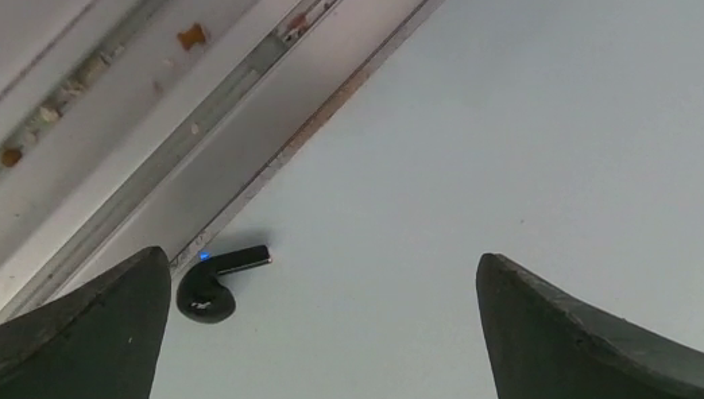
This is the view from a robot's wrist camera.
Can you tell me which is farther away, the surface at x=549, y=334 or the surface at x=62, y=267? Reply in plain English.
As for the surface at x=549, y=334 and the surface at x=62, y=267, the farther away is the surface at x=62, y=267.
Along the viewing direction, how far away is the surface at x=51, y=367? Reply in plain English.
The surface at x=51, y=367 appears at a camera distance of 8.7 cm.
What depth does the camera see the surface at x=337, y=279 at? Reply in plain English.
The z-distance from the camera to the surface at x=337, y=279 is 18.8 cm.
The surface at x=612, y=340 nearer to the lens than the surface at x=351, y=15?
Yes.
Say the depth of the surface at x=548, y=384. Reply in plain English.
Seen from the camera, the surface at x=548, y=384 lies at a depth of 10.1 cm.
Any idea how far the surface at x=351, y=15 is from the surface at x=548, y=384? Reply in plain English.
The surface at x=548, y=384 lies at a distance from the surface at x=351, y=15 of about 13.4 cm.
